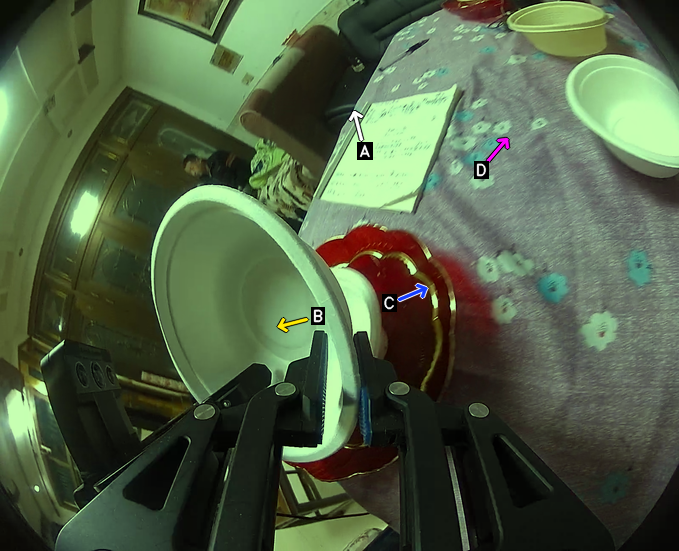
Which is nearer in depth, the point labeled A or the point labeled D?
point labeled D
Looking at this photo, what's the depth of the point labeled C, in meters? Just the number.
0.160
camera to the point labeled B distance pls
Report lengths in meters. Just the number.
0.165
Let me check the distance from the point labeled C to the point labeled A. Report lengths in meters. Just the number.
0.391
